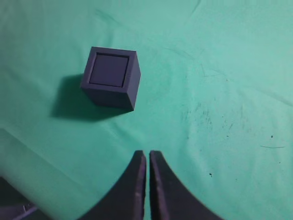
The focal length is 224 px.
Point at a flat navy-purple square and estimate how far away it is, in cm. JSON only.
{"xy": [108, 70], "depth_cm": 37.6}
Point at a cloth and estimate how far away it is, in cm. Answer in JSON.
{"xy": [205, 114], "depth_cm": 41.6}
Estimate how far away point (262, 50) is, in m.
0.457
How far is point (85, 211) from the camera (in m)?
0.366
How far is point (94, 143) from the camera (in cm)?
41.0
